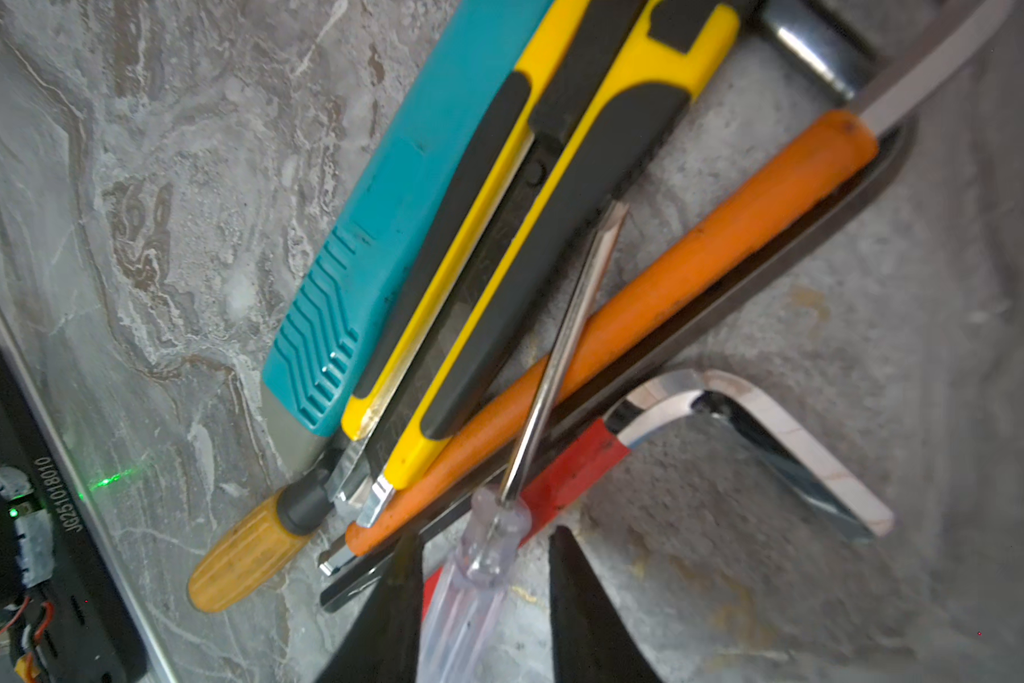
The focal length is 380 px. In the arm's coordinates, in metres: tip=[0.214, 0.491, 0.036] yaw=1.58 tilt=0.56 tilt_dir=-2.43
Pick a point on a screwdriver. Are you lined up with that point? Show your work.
Screwdriver: at (464, 610)
Where the gripper would land: (472, 552)
Error right in the image ≈ -0.002 m
Error up in the image ≈ -0.014 m
Image right, in the arm's axes = (cos(yaw), sin(yaw)) = (cos(1.58), sin(1.58)) = (-0.009, 1.000)
Image up, in the arm's axes = (-sin(yaw), cos(yaw)) = (-1.000, -0.009)
Move = error right · image right + error up · image up = -0.002 · (-0.009, 1.000) + (-0.014) · (-1.000, -0.009) = (0.014, -0.002) m
Goal = tip + move = (0.214, 0.491) + (0.014, -0.002) = (0.228, 0.489) m
Length of the move = √(0.014² + (-0.002)²) = 0.014 m
Lined up (within 0.02 m)? 0.014 < 0.02, so yes
